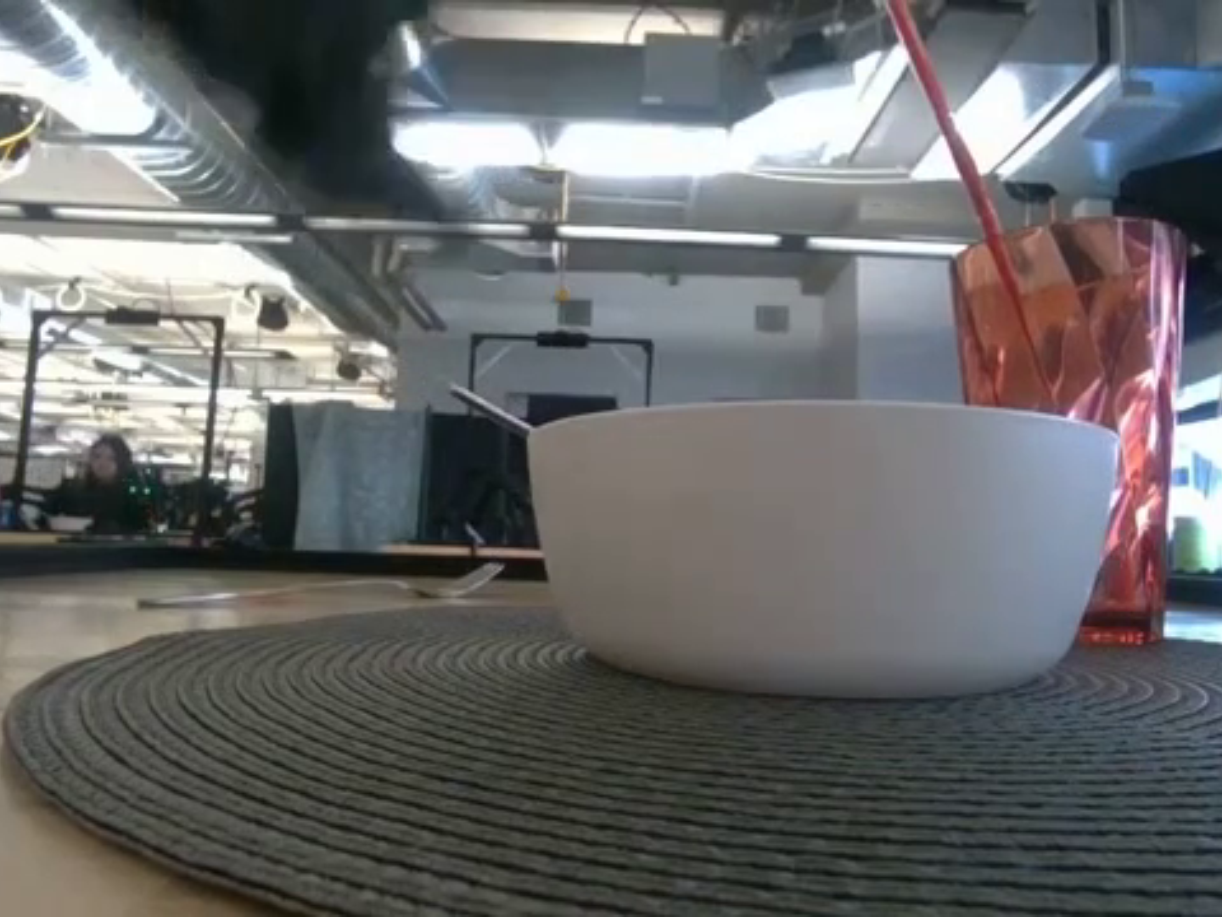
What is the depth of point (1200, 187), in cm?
37.4
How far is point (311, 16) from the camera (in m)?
0.28
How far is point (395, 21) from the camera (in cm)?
39.4
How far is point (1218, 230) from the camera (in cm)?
39.2
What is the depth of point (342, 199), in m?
0.46
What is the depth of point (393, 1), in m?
0.38
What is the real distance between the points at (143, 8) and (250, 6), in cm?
11.0
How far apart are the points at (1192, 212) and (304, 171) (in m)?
0.43
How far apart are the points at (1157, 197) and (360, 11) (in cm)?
37.1
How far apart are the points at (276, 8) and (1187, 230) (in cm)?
40.5
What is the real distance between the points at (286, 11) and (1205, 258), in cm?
48.0
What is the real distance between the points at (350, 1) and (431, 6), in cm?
6.1
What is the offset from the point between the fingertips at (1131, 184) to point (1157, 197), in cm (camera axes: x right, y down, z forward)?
0.8, 0.8, -0.6
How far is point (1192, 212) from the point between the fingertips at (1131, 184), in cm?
2.9
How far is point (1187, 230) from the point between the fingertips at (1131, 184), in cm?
3.8
